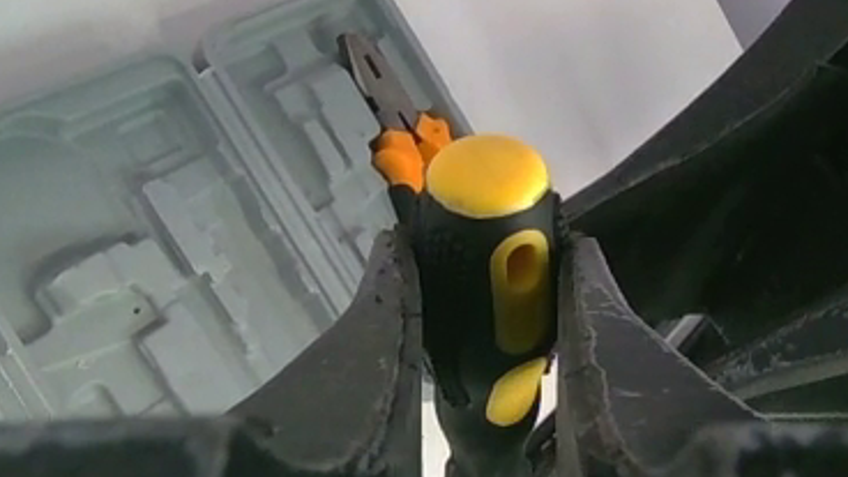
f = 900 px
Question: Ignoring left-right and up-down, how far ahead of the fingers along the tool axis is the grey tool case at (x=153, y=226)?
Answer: About 13.0 cm.

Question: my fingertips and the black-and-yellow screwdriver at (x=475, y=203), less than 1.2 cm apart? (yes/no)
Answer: No.

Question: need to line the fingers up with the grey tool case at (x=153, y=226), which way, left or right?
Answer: Left.

